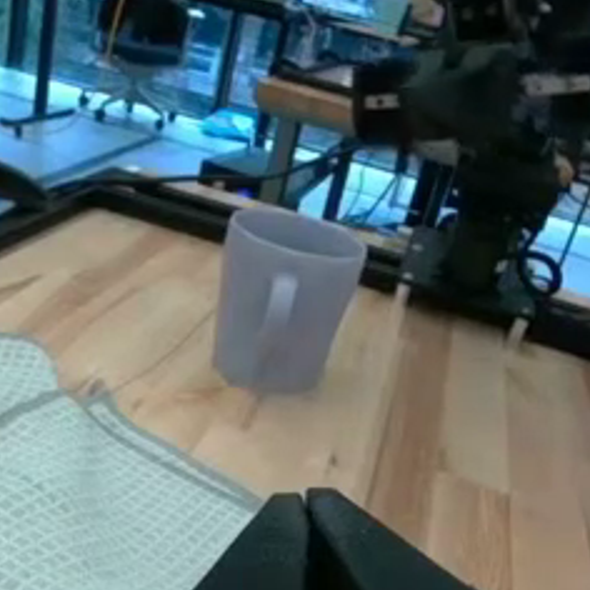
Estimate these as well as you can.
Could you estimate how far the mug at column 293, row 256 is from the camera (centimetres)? The depth is 47.3 centimetres.
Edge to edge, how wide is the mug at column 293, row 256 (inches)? Probably around 3.0 inches.
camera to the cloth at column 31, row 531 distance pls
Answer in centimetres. I'd estimate 31.9 centimetres.
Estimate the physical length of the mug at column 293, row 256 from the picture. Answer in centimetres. My estimate is 11.7 centimetres.
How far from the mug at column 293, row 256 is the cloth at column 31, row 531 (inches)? Looks like 9.2 inches.
